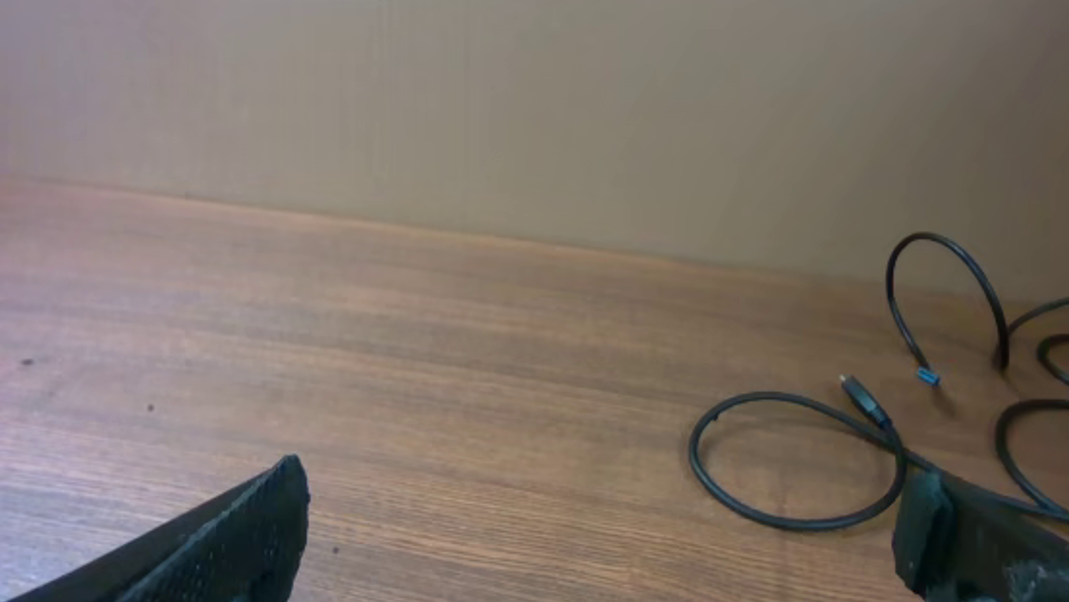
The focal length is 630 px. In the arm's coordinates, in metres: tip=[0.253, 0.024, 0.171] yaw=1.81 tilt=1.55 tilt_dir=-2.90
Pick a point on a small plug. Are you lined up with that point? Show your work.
Small plug: pixel (859, 396)
Going straight down, the gripper lands: below the image
Offset right in the image: about 0.180 m
Offset up in the image: about 0.276 m
Image right, in the arm's axes = (cos(yaw), sin(yaw)) = (cos(1.81), sin(1.81)) = (-0.237, 0.972)
Image up, in the arm's axes = (-sin(yaw), cos(yaw)) = (-0.972, -0.237)
Move = offset right * image right + offset up * image up = 0.180 * (-0.237, 0.972) + 0.276 * (-0.972, -0.237) = (-0.311, 0.110) m
Goal = tip + move = (0.253, 0.024) + (-0.311, 0.110) = (-0.058, 0.134) m
Length of the move = sqrt((-0.311)^2 + 0.110^2) = 0.330 m
Lined up (within 0.02 m)? 0.330 >= 0.02, so no
